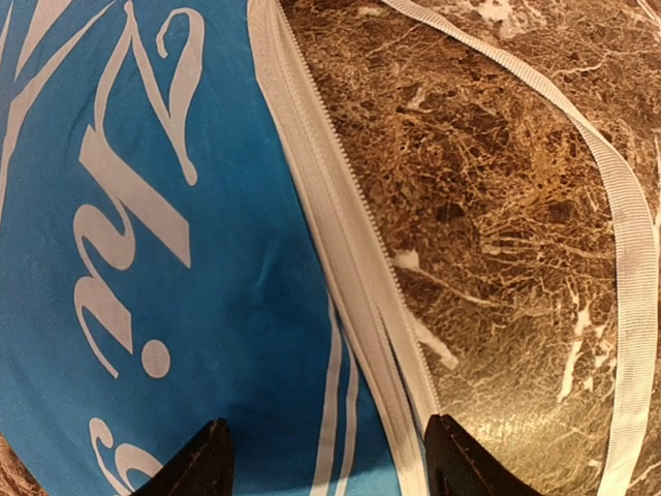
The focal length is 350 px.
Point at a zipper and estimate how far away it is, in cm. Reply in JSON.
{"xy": [362, 278], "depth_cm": 11.3}
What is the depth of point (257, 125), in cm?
11.1
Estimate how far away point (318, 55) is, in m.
0.113
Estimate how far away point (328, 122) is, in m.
0.110
